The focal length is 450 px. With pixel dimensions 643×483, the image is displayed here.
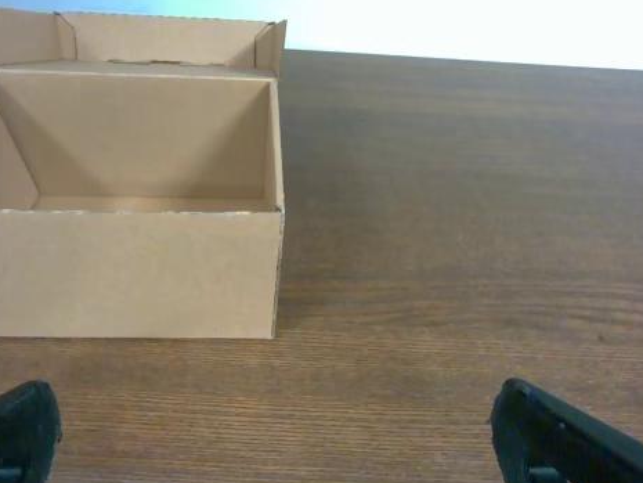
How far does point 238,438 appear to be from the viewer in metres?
0.223

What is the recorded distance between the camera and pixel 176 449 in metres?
0.215

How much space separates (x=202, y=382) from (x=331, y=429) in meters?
0.073

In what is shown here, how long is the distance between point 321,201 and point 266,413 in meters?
0.182

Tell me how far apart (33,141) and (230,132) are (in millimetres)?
145

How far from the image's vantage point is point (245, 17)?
21.53 inches

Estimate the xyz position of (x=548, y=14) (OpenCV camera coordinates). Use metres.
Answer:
(0.274, -0.275, 0.568)

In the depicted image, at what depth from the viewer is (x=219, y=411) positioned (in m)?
0.231

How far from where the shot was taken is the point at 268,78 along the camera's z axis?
0.325m

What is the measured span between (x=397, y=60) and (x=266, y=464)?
517 mm

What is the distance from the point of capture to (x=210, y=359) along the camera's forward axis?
25.2cm

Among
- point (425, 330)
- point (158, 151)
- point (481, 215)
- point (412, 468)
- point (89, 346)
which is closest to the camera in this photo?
point (412, 468)

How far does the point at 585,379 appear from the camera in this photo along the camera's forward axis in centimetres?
27.7

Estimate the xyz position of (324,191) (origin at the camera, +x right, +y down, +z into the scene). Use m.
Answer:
(0.001, -0.041, 0.376)

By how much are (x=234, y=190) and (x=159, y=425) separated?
0.191 m

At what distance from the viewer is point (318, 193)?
37.4 cm

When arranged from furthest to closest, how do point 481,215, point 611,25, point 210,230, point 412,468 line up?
point 611,25 > point 481,215 > point 412,468 > point 210,230

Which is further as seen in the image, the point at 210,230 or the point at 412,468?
the point at 412,468

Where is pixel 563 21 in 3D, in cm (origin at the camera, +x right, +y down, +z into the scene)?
(29.5, -27.0, 57.5)

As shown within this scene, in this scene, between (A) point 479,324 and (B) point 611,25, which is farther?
(B) point 611,25

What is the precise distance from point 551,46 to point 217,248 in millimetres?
577

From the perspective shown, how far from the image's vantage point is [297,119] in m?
0.457

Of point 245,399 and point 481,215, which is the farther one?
point 481,215
